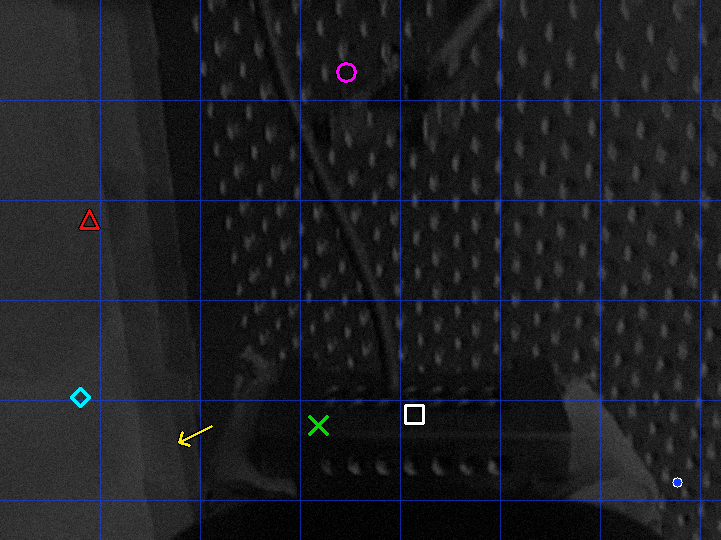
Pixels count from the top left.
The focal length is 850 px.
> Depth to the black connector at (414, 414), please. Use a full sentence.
The distance from the camera to the black connector at (414, 414) is 4.8 inches.
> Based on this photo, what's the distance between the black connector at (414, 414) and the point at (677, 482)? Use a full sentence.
The estimated distance from the point at (677, 482) to the black connector at (414, 414) is 14.4 inches.
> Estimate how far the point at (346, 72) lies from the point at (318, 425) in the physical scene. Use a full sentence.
Going straight from the point at (318, 425) to the point at (346, 72) covers 11.4 inches.
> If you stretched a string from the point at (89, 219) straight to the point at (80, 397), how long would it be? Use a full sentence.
The estimated distance from the point at (80, 397) to the point at (89, 219) is 5.2 inches.
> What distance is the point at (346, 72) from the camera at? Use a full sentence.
From the look of it, the point at (346, 72) is 15.2 inches from the camera.
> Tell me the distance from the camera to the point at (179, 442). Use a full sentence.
The depth of the point at (179, 442) is 20.9 inches.
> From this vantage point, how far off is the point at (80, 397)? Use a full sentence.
The point at (80, 397) appears at a camera distance of 21.4 inches.
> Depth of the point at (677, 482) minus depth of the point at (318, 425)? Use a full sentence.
How much farther the point at (677, 482) is than the point at (318, 425) from the camera: 12.6 inches.
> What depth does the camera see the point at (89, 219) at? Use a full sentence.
From the look of it, the point at (89, 219) is 18.6 inches from the camera.
